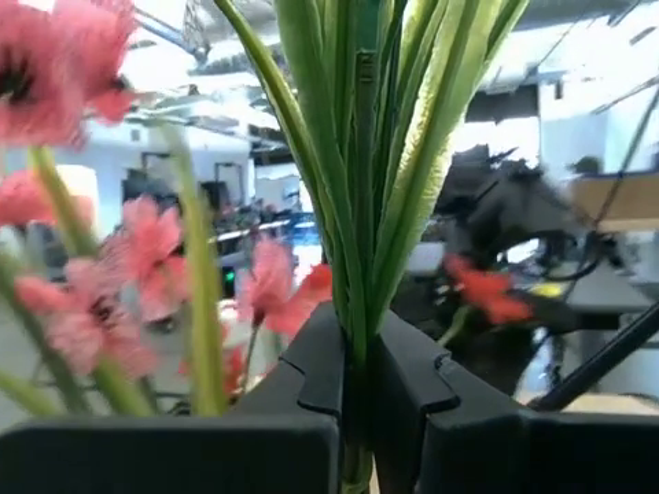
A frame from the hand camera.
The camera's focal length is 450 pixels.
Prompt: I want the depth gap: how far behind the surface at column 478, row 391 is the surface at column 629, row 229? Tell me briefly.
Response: 1.95 metres more distance.

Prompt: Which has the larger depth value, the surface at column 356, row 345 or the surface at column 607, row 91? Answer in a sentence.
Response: The surface at column 607, row 91 lies farther out.

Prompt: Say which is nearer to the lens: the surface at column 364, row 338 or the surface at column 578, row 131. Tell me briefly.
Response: The surface at column 364, row 338, I think.

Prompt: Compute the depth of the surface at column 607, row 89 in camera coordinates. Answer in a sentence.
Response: Its depth is about 3.76 metres.

